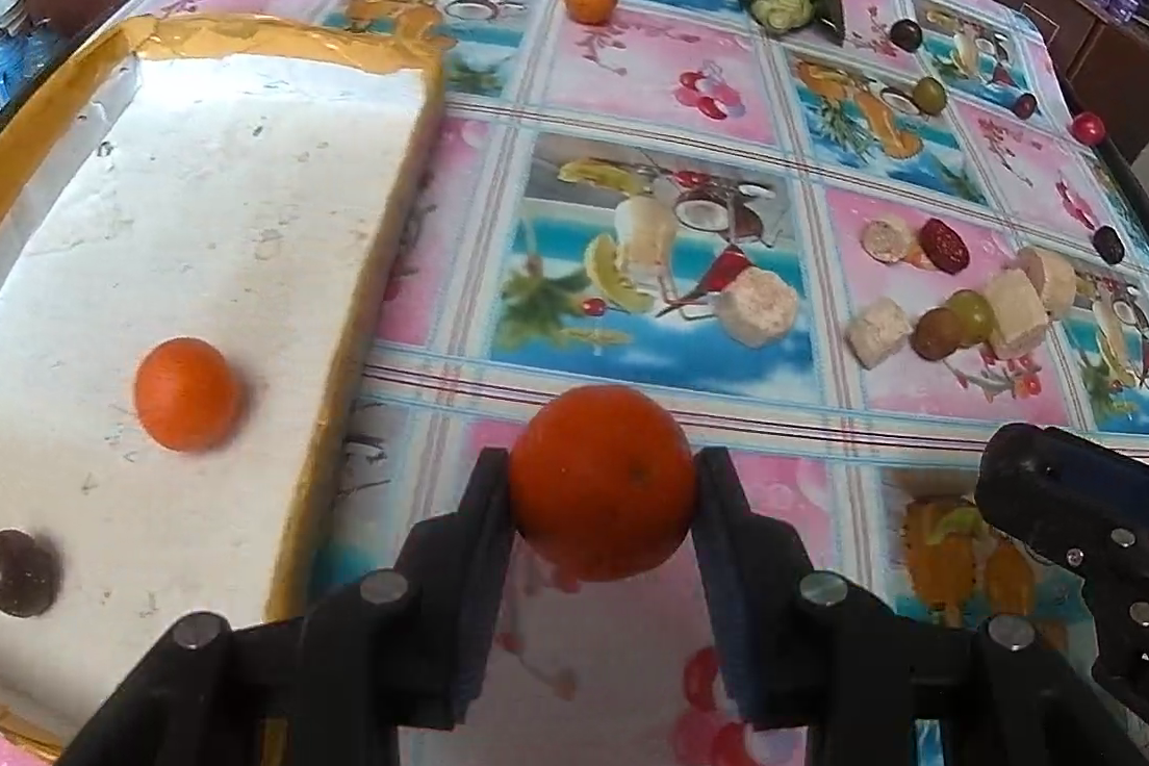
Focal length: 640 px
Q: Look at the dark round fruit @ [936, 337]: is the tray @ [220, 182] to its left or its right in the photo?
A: Left.
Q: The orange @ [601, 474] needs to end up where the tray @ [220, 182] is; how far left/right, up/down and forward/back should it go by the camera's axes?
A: Left 16.6cm, up 7.9cm, forward 14.0cm.
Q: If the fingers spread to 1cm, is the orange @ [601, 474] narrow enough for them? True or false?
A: False.
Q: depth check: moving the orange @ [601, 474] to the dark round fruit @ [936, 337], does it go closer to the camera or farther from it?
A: Farther.
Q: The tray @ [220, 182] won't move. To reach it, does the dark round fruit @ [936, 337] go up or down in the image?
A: Up.
